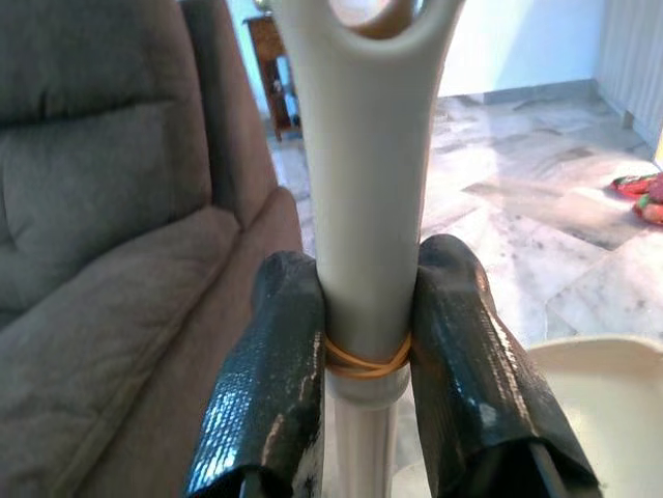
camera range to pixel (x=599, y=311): 102.8 cm
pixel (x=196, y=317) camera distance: 58.4 cm
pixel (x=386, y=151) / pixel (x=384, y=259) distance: 2.0 cm
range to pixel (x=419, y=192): 7.3 cm
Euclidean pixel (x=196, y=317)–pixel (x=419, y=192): 56.1 cm
